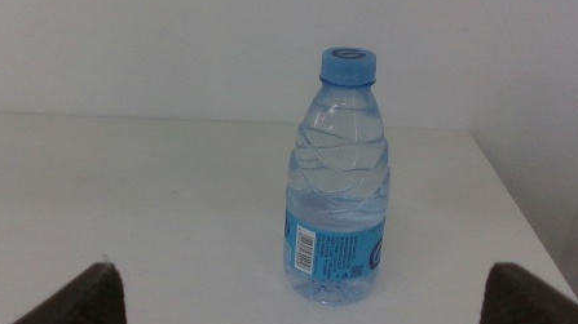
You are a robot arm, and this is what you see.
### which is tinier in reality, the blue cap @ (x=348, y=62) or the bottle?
The blue cap

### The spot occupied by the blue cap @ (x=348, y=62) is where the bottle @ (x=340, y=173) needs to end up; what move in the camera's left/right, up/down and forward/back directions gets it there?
Right 0.001 m, then up 0.063 m, then back 0.021 m

